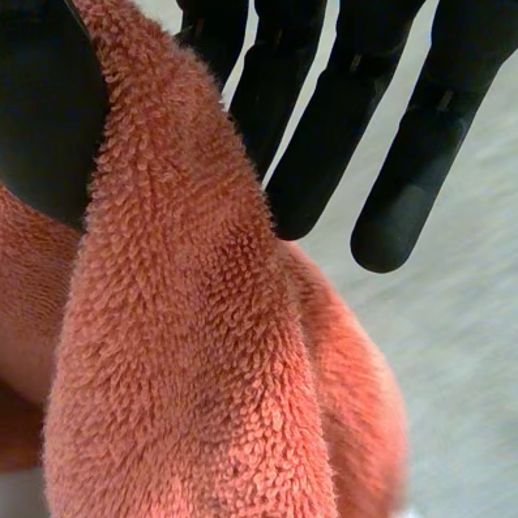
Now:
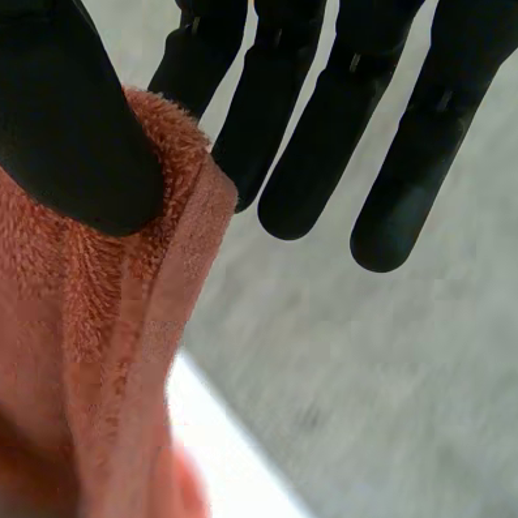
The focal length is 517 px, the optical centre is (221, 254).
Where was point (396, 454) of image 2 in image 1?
[464, 426]
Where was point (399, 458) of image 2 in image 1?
[468, 430]
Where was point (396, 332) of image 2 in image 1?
[459, 311]
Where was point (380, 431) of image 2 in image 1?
[448, 405]
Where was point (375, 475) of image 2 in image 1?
[445, 446]
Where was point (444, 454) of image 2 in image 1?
[512, 424]
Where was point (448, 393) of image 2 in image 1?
[513, 367]
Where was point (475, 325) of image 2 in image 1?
out of view
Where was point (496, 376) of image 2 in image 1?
out of view
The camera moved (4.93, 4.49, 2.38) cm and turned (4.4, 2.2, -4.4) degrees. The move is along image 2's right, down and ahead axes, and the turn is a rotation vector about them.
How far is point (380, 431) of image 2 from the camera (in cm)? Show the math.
In image 1: (448, 405)
Lens distortion: small
With the camera's turn undone = (448, 405) rotated by (-4.4, -2.2, 4.4) degrees = (417, 463)
Parallax in x = 417 - 380 = 37 px
Pixels from centre = 417 - 221 = 196 px
Depth = (focal length × move right - pixels from centre × move ahead) / parallax = (517 × 4.93 - 196 × 2.38) / 37 = (2548.81 - 466.48) / 37 = 2082.33 / 37 = 56.3 cm
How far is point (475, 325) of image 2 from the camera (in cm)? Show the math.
In image 1: out of view, so can't triangulate
Depth by eye ≈ 52.3 cm
